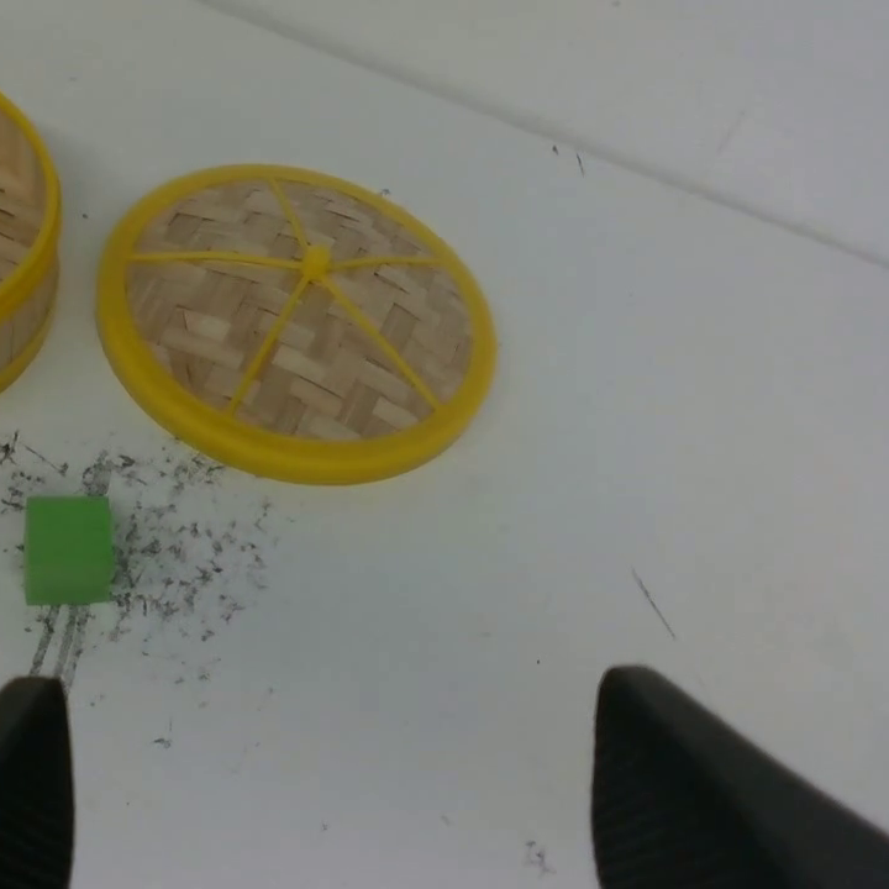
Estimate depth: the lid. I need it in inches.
22.7

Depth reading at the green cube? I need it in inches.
18.3

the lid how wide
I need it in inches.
8.4

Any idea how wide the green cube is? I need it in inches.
1.4

